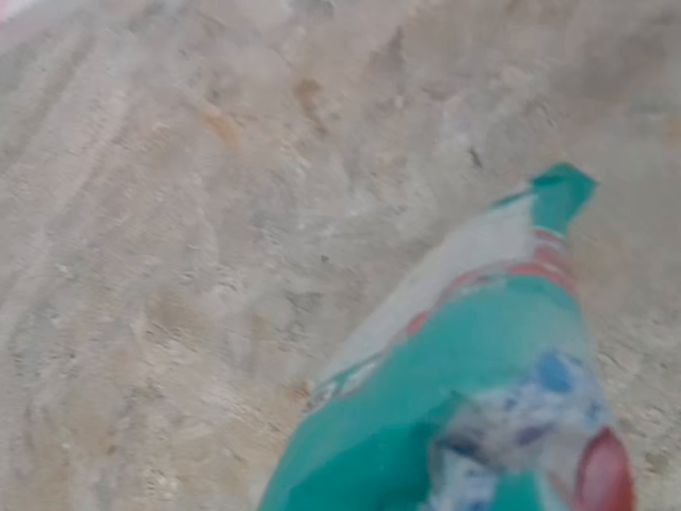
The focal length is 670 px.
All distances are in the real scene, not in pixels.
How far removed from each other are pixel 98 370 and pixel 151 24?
0.570ft

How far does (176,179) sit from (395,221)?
0.111m

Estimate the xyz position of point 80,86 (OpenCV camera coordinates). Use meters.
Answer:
(-0.145, -0.085, 0.360)

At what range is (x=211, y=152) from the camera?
32.0cm

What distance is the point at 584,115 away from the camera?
271mm

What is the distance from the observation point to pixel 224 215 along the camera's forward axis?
0.307 m

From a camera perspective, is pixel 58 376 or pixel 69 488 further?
pixel 58 376

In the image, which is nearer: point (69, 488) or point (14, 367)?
point (69, 488)

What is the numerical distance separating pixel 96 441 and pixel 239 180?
0.131m

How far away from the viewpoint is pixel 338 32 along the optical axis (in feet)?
1.043

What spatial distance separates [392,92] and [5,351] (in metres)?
0.224

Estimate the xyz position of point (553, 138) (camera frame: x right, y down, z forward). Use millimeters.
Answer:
(77, -39, 271)

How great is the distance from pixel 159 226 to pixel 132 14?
0.121 m

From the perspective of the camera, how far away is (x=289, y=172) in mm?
303

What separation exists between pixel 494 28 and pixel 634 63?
0.055m

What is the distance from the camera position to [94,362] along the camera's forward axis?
0.993ft

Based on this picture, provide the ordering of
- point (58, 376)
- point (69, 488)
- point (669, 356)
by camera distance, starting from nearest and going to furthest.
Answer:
point (669, 356), point (69, 488), point (58, 376)

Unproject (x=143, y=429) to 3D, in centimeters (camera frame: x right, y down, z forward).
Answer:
(-9.0, 7.3, 28.4)

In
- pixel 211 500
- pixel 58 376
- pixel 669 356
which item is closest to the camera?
pixel 669 356

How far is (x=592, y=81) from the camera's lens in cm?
27.4

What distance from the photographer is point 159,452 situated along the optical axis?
0.911 ft

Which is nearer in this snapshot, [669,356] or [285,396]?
[669,356]

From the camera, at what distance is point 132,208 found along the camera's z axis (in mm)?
324
